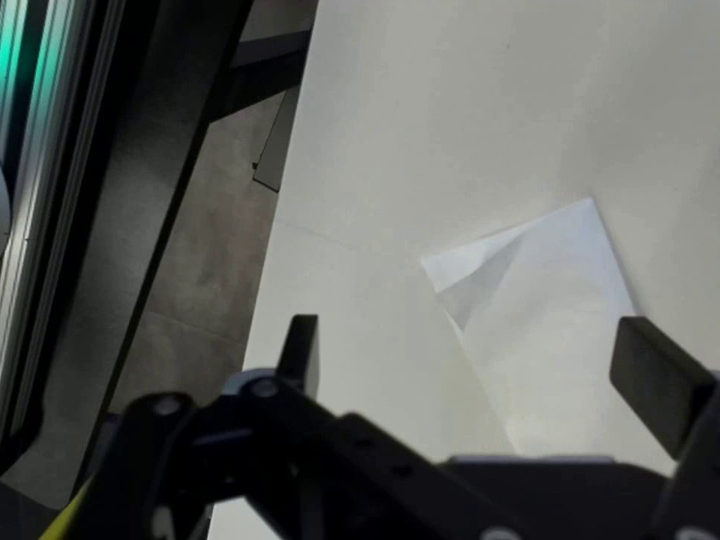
The surface at column 184, row 250 — depth (meters)? Number only. 1.412
Tell me which of the surface at column 628, row 228 and the surface at column 691, row 476 sits nearer to the lens. surface at column 691, row 476
Depth estimate for the surface at column 304, row 91, please. [meters] Number only. 0.247
What is the depth value of the surface at column 544, row 481 (meters)? Number only. 0.091
I'd like the distance from the camera to the surface at column 68, row 55. [meters] Number only. 0.263
Range to the surface at column 436, row 267 (meters)? Number only. 0.269
